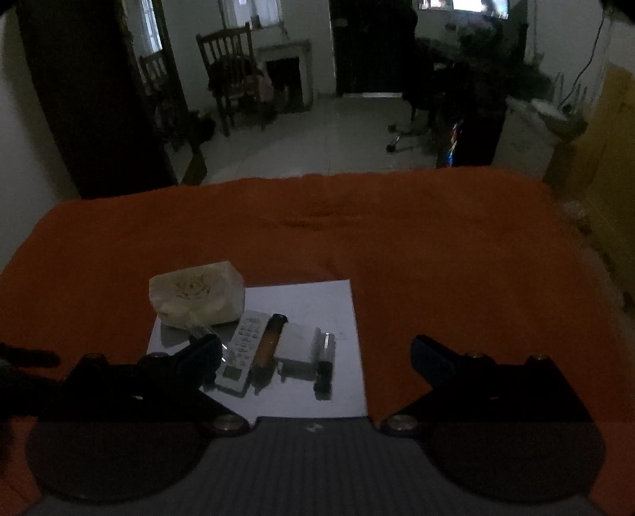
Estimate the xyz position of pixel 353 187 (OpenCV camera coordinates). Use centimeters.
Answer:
(8.0, -23.3, 75.3)

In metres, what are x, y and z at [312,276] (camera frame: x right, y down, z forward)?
(-0.022, 0.001, 0.582)

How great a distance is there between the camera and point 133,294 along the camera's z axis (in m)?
0.602

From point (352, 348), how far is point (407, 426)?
40.7cm

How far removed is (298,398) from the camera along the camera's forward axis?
0.408 m

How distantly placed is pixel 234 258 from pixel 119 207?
0.592 metres

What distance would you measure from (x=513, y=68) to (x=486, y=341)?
1.221 meters

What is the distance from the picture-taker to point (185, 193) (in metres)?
0.840

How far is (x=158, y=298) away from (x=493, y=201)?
31.39 inches

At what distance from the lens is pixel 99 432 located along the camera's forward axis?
43mm

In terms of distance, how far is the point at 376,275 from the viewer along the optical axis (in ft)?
1.858

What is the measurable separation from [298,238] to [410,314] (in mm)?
299

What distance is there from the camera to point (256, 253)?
64.2 centimetres

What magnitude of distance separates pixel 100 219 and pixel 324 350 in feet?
3.052

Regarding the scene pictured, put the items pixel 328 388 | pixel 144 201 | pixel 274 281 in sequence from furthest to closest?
pixel 144 201, pixel 274 281, pixel 328 388

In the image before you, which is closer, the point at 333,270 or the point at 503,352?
the point at 503,352

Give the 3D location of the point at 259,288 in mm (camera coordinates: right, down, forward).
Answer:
(-122, 24, 553)

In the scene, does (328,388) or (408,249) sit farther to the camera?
(408,249)

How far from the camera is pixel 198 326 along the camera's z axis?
17.83 inches

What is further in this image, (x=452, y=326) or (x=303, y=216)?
(x=303, y=216)

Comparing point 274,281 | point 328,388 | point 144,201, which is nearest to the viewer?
point 328,388

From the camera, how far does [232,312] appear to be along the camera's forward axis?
450 mm

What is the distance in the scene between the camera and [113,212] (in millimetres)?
826
